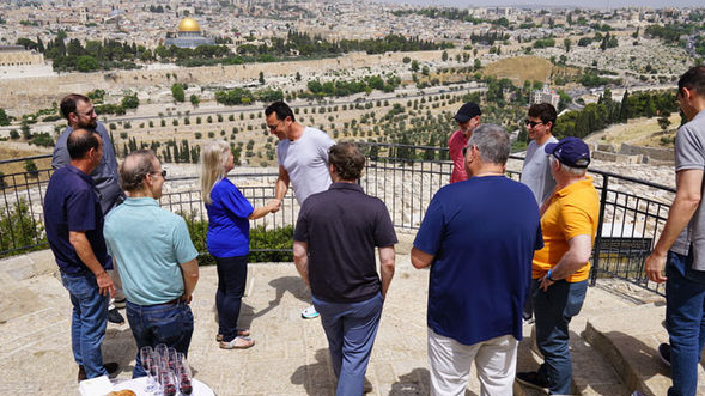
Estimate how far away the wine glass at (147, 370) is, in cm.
247.9
